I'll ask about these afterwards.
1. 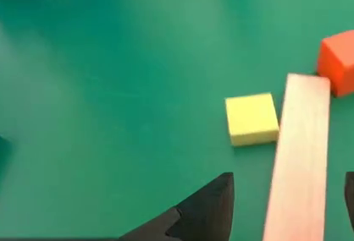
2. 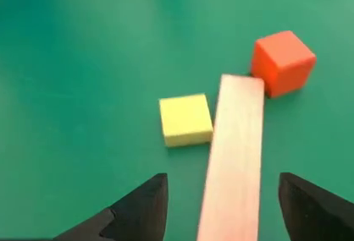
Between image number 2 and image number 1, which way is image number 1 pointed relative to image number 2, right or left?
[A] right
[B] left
B
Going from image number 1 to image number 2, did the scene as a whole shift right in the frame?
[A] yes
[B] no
B
